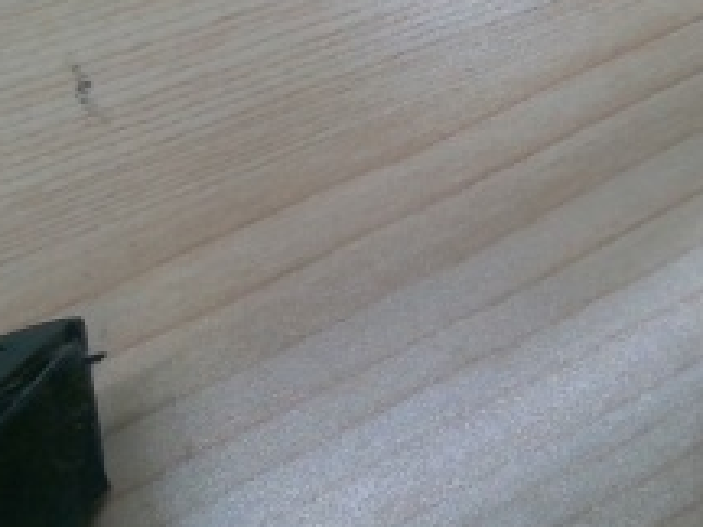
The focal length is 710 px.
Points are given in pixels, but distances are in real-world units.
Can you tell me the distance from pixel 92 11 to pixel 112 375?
0.253 ft

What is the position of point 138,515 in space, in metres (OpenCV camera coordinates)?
(-0.029, 0.034, 0.094)

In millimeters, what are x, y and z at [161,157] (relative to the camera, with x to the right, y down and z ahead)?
(-33, -18, 123)

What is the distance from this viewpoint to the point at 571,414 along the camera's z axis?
98 millimetres

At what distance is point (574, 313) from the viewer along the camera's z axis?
0.348 ft

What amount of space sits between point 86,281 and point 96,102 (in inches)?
1.45

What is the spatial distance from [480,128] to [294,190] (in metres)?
0.034

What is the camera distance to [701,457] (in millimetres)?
95

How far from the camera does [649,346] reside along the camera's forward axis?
0.103 metres

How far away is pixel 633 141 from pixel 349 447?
0.072 metres

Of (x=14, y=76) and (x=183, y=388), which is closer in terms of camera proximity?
(x=183, y=388)

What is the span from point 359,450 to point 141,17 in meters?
0.095

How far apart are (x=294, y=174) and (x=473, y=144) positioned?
0.031 metres

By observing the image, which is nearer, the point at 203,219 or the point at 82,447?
the point at 82,447

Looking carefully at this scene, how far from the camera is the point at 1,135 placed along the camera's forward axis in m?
0.127

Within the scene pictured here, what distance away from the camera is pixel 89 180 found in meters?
0.121

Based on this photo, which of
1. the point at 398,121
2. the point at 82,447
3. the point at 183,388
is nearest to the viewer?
the point at 82,447

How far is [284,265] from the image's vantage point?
112 millimetres

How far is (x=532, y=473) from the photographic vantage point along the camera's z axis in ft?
0.310

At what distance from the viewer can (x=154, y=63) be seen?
13.4cm

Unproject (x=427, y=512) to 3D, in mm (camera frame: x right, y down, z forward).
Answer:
(10, 33, 92)

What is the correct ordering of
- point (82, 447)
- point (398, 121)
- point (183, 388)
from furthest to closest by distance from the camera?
point (398, 121)
point (183, 388)
point (82, 447)
